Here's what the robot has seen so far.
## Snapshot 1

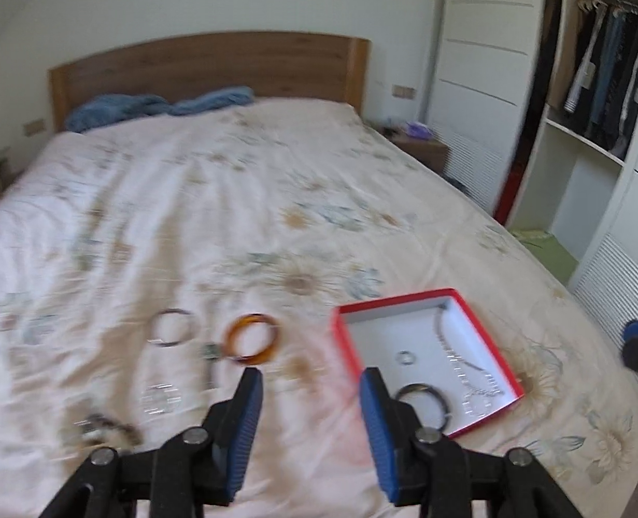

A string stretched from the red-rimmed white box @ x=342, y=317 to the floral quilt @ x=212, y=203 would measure 17.2 inches.
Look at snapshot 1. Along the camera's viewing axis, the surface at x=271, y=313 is 17.2 inches out.
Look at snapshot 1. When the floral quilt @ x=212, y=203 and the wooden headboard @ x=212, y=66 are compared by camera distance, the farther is the wooden headboard.
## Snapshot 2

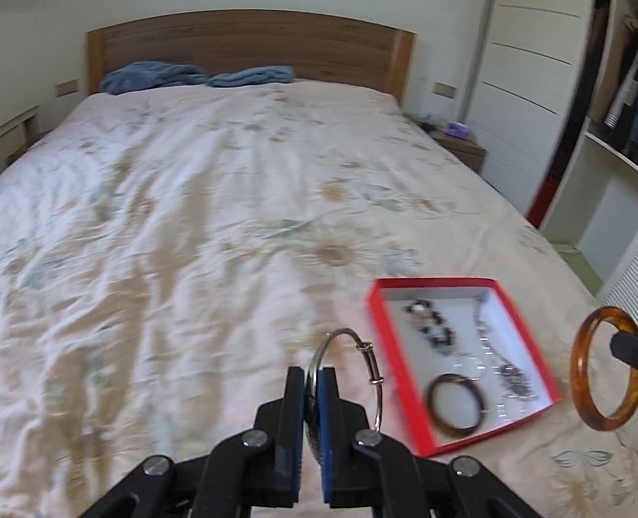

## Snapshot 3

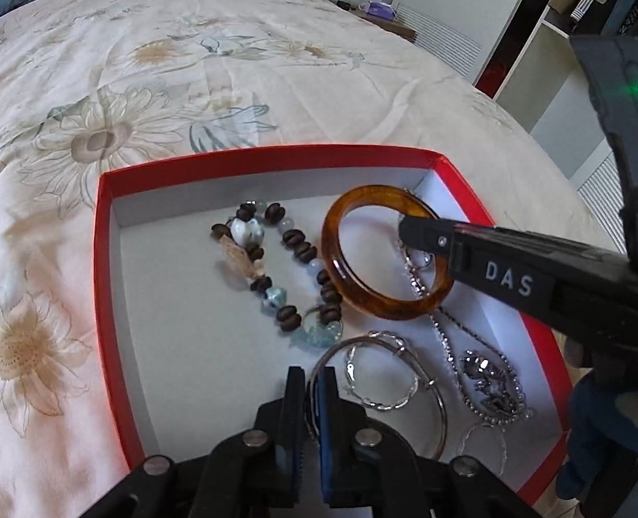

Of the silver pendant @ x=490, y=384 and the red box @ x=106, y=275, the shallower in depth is the red box.
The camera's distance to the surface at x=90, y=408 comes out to 3.9 inches.
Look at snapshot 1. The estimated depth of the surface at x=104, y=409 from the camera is 11.0 inches.
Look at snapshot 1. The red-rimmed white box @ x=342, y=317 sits 16.6 inches from the camera.
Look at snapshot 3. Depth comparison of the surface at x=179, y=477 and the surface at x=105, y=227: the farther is the surface at x=105, y=227.
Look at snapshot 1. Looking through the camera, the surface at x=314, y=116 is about 54.2 inches away.
